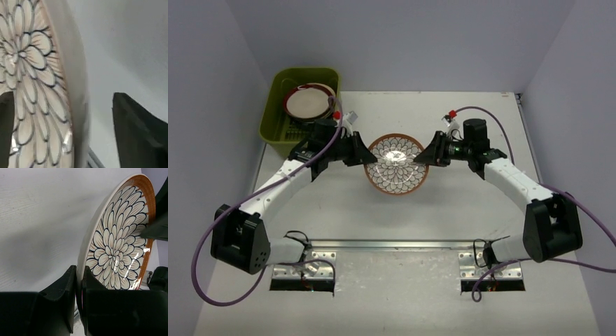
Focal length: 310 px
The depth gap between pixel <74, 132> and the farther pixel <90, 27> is 27.4 cm.
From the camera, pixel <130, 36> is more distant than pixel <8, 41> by 14.6 cm.
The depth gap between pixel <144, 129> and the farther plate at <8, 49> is 12.1 cm.
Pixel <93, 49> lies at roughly 41.4 cm from the camera.
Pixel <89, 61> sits 42.2 cm from the camera.
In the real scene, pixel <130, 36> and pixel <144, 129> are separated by 27.4 cm, point to point.
